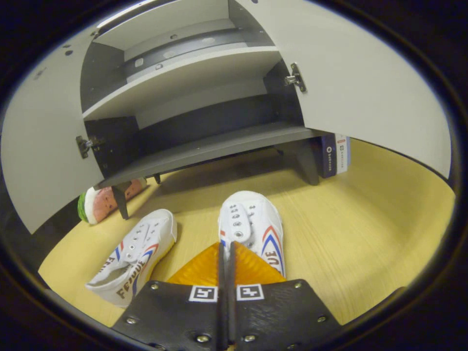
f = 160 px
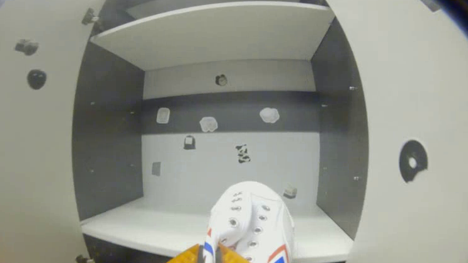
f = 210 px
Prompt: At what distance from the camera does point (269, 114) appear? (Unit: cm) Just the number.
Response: 51.1

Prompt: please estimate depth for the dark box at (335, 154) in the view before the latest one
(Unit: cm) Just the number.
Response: 29.1

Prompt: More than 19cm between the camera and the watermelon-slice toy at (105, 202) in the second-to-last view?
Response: yes

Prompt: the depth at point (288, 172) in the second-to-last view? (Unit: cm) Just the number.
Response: 37.1

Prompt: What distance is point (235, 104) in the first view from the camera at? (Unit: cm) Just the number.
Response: 44.2

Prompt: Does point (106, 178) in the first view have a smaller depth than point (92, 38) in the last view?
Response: yes

